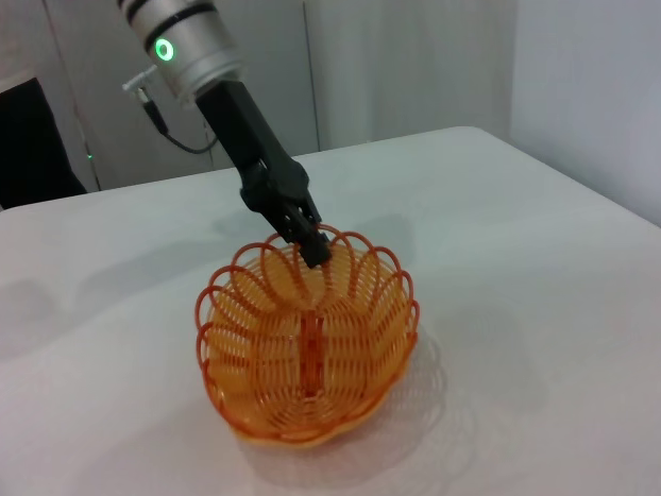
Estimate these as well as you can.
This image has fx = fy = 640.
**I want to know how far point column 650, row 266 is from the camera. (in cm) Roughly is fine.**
About 54cm from the camera.

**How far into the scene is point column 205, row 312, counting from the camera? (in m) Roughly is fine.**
About 0.51m from the camera.

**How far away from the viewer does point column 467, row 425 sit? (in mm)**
Close to 391mm.

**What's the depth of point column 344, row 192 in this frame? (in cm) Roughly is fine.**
That's 69cm.

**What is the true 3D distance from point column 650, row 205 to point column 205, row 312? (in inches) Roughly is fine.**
About 17in apart.

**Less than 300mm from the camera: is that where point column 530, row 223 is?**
No.

